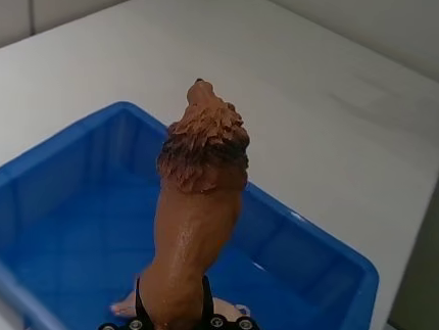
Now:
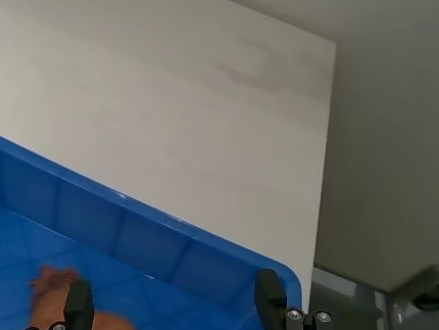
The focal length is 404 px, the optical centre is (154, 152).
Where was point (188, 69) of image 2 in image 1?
[304, 96]
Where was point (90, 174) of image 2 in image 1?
hidden
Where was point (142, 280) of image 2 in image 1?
[233, 254]
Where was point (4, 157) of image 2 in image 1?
[143, 127]
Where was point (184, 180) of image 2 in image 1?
[285, 186]
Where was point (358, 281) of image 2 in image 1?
out of view
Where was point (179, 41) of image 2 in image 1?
[300, 71]
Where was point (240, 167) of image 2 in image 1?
[341, 187]
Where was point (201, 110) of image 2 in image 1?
[311, 133]
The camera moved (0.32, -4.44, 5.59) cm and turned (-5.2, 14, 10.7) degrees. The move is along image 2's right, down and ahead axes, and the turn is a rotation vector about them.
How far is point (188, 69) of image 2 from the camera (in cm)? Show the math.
Match in image 1: (304, 96)
Lens distortion: small
Corrected for the turn = (304, 96) rotated by (5.2, -14, -10.7) degrees = (186, 45)
Parallax in y = 45 - 69 = -24 px
Pixels from centre = 45 - 152 = -107 px
Depth = (focal length * move down - pixels from centre * move ahead) / parallax = (404 * (-4.44) - (-107) * 5.59) / (-24) = (-1793.76 - (-598.13)) / (-24) = -1195.63 / (-24) = 49.8 cm
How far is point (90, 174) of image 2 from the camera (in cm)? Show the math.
Match in image 1: hidden, so can't triangulate
Estimated depth ≈ 35.3 cm
